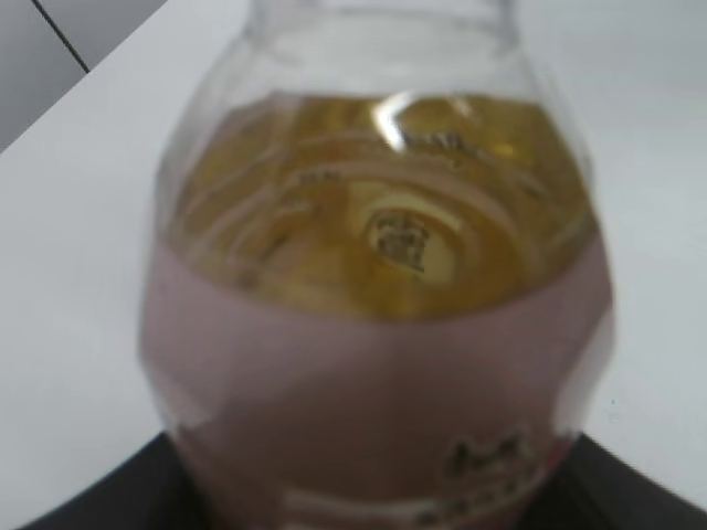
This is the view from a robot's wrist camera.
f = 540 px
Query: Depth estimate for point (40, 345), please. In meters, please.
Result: 0.264 meters
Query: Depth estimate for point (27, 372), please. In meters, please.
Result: 0.256 meters
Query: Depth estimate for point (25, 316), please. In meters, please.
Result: 0.277 meters
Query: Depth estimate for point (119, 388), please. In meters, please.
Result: 0.239 meters
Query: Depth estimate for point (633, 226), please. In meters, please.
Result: 0.226 meters
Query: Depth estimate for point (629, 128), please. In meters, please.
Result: 0.258 meters
